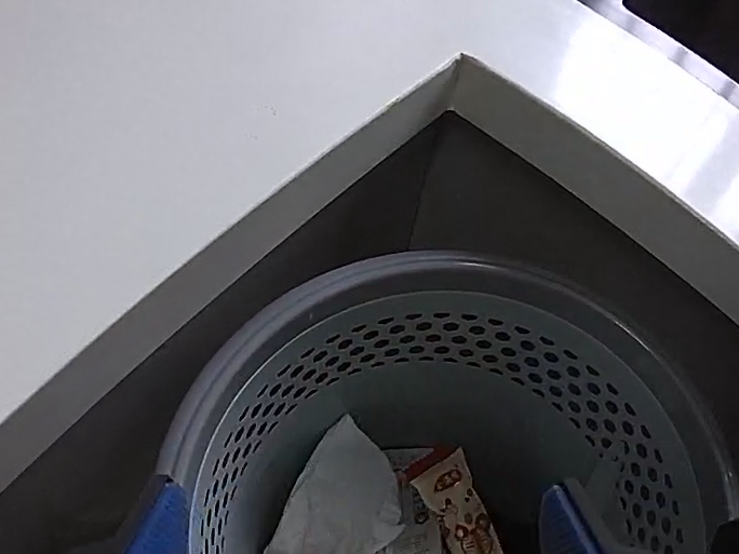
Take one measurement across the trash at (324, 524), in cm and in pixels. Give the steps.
Real size ≈ 6.4 cm
Opposite edges: (286, 501), (372, 553)
Size in the image = √((372 − 286)² + (553 − 501)²) = 100 px
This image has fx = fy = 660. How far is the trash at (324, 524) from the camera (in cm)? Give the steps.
Depth = focal length × real size ÷ size in the image = 660 × 6.4 ÷ 100 = 42.2 cm
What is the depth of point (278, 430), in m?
0.36
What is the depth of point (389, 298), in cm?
32.0
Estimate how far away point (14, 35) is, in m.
0.27
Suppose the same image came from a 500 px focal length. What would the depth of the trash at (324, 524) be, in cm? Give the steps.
Depth = focal length × real size ÷ size in the image = 500 × 6.4 ÷ 100 = 32.0 cm
